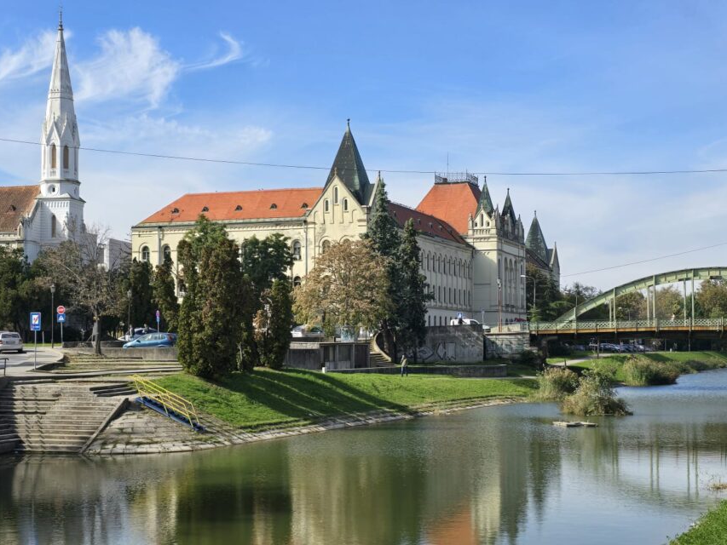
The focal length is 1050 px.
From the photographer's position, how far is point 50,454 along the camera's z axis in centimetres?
3999

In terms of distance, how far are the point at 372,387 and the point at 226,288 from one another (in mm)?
16311

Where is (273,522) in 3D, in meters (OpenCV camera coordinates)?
(-2.36, 6.54, 27.40)

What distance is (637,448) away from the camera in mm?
43823

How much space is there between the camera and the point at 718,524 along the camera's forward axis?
2216cm

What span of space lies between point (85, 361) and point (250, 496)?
93.0 feet

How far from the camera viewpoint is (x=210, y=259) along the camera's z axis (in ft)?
167

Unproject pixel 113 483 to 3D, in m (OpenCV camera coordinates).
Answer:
(-7.97, 6.74, 33.26)

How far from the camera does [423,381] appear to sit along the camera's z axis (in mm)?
70383

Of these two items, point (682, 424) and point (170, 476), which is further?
point (682, 424)

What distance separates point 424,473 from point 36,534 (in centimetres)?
1482

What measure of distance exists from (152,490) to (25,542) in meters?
7.34

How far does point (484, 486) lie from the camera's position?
111 ft

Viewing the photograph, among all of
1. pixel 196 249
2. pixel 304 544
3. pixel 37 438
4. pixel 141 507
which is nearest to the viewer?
pixel 304 544

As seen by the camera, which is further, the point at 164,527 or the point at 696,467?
the point at 696,467

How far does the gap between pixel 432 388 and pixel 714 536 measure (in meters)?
48.1

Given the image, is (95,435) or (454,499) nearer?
(454,499)

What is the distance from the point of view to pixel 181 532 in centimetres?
2591

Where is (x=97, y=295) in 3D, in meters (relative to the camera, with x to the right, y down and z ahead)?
(-19.92, 1.70, 78.00)

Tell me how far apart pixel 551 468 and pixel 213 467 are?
12.2 meters

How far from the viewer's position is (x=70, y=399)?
43.0m

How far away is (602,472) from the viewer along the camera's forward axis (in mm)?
37337

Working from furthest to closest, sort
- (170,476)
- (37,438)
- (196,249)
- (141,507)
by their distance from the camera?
(196,249)
(37,438)
(170,476)
(141,507)
